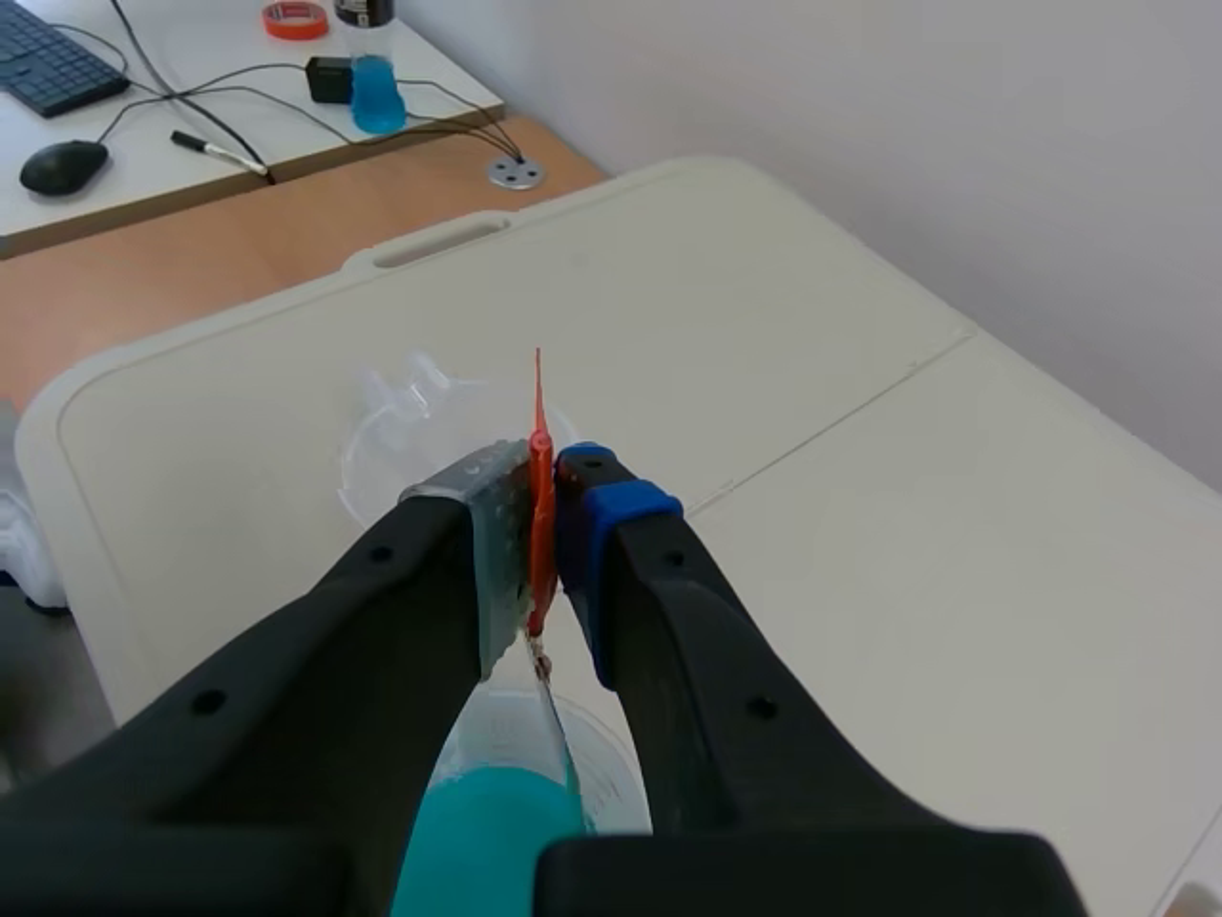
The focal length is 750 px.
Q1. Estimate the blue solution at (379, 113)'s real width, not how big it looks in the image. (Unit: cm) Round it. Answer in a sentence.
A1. I'd put it at 6 cm.

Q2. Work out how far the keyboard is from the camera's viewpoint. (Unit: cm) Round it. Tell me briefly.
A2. Approximately 97 cm.

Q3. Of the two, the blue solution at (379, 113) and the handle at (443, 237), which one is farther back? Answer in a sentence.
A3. The blue solution is deeper.

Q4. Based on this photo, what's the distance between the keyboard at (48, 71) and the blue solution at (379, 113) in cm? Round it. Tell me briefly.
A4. About 43 cm, straight-line.

